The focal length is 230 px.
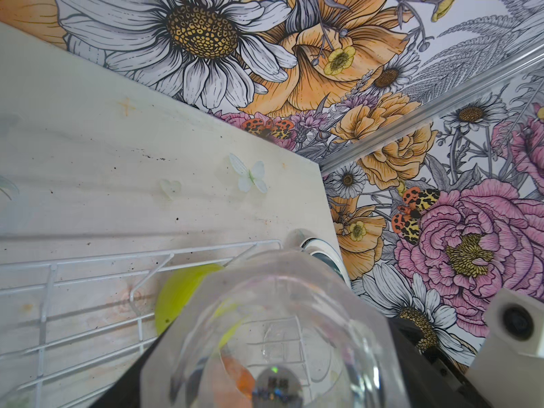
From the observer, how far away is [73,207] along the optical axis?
27.8 cm

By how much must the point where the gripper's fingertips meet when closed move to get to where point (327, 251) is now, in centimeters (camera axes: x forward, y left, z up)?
(47.0, -13.6, -6.1)

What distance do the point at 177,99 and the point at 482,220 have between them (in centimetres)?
74.4

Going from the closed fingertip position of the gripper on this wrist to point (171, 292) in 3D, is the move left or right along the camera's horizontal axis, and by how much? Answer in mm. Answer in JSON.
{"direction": "left", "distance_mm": 118}

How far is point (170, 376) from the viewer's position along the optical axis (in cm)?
7.8

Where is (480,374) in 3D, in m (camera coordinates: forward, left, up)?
(0.168, -0.156, -0.118)

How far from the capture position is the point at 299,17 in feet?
1.16

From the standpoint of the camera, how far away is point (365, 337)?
0.06 m

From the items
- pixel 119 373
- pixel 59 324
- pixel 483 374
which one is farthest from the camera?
pixel 119 373

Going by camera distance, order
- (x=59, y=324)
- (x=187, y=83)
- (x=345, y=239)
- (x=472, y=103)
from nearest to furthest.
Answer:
(x=59, y=324) < (x=187, y=83) < (x=472, y=103) < (x=345, y=239)

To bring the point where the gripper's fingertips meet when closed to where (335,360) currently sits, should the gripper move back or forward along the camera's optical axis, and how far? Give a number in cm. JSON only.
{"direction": "back", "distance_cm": 3.7}

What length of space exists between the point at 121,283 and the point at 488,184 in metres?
0.76

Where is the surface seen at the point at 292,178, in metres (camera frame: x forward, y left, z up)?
(0.635, -0.057, 0.068)

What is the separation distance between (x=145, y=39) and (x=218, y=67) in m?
0.11

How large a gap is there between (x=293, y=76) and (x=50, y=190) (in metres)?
0.41

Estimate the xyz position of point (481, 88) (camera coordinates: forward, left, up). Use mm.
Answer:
(545, -530, 271)

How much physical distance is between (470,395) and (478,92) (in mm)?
674

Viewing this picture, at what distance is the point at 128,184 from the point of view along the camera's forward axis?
32.9 centimetres

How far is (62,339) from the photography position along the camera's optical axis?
238mm

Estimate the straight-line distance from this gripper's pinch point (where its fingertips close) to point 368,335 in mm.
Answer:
40

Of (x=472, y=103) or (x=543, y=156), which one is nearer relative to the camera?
(x=543, y=156)

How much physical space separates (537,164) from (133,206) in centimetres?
79.9

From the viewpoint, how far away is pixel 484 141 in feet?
1.79

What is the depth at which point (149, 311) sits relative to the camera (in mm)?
299

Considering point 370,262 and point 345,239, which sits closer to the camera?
point 370,262

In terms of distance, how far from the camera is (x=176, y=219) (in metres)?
0.36

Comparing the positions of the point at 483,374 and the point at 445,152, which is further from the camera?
the point at 445,152
